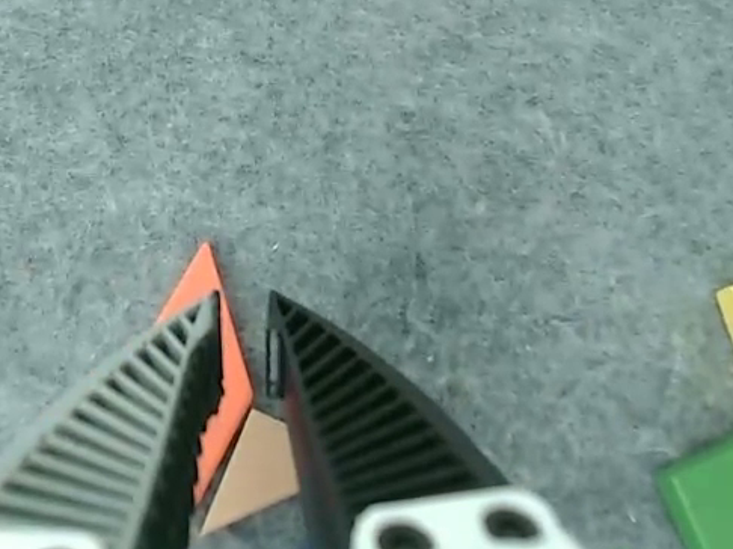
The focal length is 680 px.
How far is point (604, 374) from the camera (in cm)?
21.1
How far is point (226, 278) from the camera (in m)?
0.207
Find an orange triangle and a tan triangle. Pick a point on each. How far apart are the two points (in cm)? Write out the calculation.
Orange triangle: at (202, 279), depth ≈ 19.5 cm
Tan triangle: at (260, 477), depth ≈ 17.8 cm
Difference in the image plane ≈ 5.3 cm
Depth difference = 19.5 - 17.8 = 1.7 cm
Straight-line distance = sqrt(difference in the image plane^2 + depth difference^2) = sqrt(5.3^2 + 1.7^2) = 5.6 cm
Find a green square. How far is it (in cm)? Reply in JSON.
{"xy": [721, 492], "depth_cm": 19.4}
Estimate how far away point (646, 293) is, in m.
0.223
